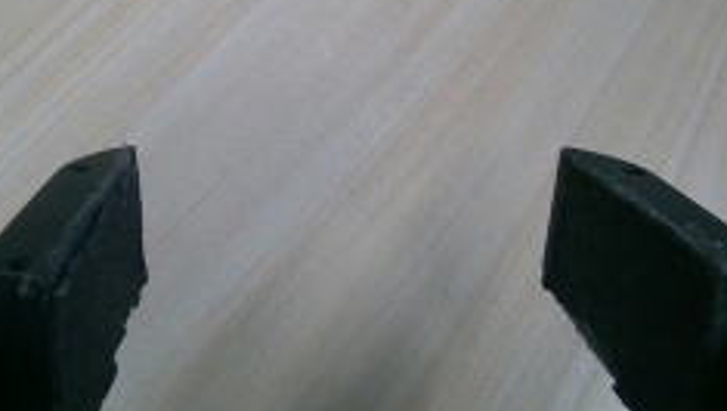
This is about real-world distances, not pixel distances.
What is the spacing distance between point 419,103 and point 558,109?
0.110ft

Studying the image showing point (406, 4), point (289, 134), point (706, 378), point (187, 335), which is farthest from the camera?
point (406, 4)

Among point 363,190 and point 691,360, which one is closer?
point 691,360

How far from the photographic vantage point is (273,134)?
6.02 inches

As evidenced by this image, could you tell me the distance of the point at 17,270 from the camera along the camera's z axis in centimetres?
6.6

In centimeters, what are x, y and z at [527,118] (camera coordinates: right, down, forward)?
(3.8, -2.1, 16.4)

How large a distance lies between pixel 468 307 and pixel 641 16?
0.096 metres

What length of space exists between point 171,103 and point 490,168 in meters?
0.075

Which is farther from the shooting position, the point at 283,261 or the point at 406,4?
the point at 406,4

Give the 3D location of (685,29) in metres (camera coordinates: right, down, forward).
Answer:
(0.083, -0.046, 0.181)

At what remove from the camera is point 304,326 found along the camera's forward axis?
0.136 metres

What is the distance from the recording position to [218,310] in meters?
0.135

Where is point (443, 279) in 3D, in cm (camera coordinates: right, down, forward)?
(1.6, 1.5, 14.4)

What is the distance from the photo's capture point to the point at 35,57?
0.502ft

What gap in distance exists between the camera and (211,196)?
145mm

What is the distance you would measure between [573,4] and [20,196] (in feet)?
0.477

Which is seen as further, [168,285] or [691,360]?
[168,285]

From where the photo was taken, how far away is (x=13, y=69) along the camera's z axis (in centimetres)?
15.1

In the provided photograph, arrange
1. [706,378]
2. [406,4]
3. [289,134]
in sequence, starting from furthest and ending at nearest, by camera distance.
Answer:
1. [406,4]
2. [289,134]
3. [706,378]

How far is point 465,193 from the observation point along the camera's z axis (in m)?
0.153

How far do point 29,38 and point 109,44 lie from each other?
2.0 centimetres

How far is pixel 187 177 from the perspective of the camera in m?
0.146

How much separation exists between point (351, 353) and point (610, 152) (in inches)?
3.06
